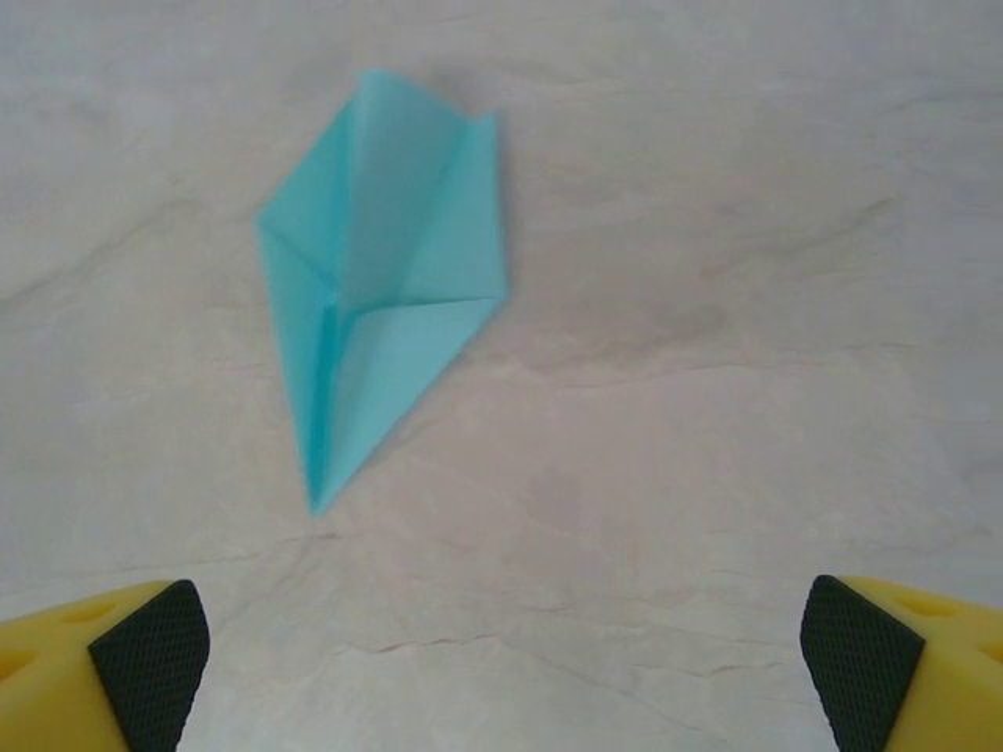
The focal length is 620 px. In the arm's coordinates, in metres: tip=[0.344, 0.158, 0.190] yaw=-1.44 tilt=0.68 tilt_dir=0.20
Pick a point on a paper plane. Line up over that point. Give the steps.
Paper plane: at (383, 312)
Going straight down, the gripper lands at: (526, 550)
Error right in the image ≈ -0.063 m
Error up in the image ≈ 0.105 m
Image right, in the arm's axes = (cos(yaw), sin(yaw)) = (cos(-1.44), sin(-1.44)) = (0.130, -0.991)
Image up, in the arm's axes = (-sin(yaw), cos(yaw)) = (0.991, 0.130)
Move = error right × image right + error up × image up = -0.063 × (0.130, -0.991) + 0.105 × (0.991, 0.130) = (0.096, 0.076) m
Goal = tip + move = (0.344, 0.158) + (0.096, 0.076) = (0.440, 0.234) m
Length of the move = √(0.096² + 0.076²) = 0.122 m
Lined up already (within 0.02 m)? 0.122 ≥ 0.02, so no
